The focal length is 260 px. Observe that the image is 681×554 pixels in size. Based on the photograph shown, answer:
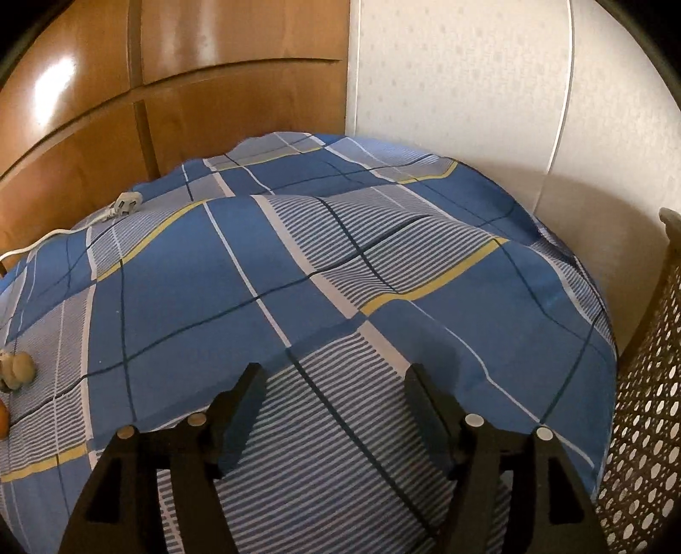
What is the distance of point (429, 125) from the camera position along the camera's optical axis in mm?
338

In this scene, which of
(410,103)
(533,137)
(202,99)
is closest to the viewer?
(533,137)

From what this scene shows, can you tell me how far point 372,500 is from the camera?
7.8cm

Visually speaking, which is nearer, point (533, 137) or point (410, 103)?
point (533, 137)

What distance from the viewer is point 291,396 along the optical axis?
11.3 cm

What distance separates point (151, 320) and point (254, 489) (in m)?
0.12

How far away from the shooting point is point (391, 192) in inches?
10.21

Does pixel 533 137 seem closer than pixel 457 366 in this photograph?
No

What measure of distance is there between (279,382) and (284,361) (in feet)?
0.04

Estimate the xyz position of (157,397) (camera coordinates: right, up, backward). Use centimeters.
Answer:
(-9.2, -5.2, -10.5)

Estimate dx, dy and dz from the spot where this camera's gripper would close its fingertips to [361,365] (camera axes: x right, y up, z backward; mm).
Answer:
(12, 4, 6)

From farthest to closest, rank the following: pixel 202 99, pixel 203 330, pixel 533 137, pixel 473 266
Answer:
pixel 202 99 → pixel 533 137 → pixel 473 266 → pixel 203 330

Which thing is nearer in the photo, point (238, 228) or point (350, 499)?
point (350, 499)

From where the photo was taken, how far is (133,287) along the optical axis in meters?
0.16

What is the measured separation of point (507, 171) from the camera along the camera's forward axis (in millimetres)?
274

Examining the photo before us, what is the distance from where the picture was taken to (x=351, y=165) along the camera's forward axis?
315 millimetres

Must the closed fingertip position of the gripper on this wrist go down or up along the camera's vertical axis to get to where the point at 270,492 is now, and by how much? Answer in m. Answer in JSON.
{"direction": "down", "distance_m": 0.041}

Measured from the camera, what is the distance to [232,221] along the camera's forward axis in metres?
0.18

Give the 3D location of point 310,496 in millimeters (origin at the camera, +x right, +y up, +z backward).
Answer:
(-9, -77, -80)

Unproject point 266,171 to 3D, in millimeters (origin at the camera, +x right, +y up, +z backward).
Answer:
(-87, 158, -295)

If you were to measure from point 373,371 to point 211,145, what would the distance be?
0.44 m

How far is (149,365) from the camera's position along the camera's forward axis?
0.12 m

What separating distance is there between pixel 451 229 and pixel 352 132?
435 millimetres

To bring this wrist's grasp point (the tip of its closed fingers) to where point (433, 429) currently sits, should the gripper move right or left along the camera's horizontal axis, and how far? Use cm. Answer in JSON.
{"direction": "right", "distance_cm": 3.2}

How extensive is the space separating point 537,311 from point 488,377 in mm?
76

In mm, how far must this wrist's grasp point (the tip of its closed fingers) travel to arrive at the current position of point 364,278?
64

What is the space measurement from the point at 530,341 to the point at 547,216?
0.802 feet
